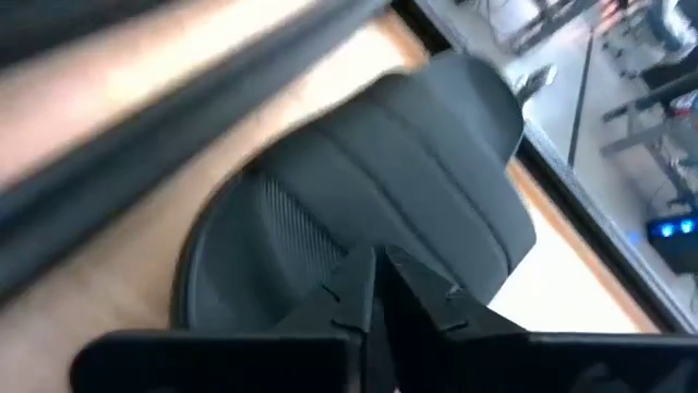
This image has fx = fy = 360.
To aim the arm at the black slide at (384,176), jog it 0.2 cm to the right and 1.9 cm up.
